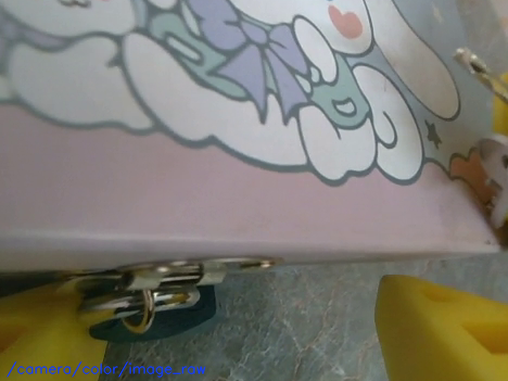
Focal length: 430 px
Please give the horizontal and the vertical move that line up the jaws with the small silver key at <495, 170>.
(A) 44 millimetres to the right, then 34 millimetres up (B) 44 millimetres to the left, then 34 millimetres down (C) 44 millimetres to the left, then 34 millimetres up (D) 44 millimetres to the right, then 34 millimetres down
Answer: A
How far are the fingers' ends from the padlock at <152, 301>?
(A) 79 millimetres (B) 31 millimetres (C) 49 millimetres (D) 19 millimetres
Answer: B
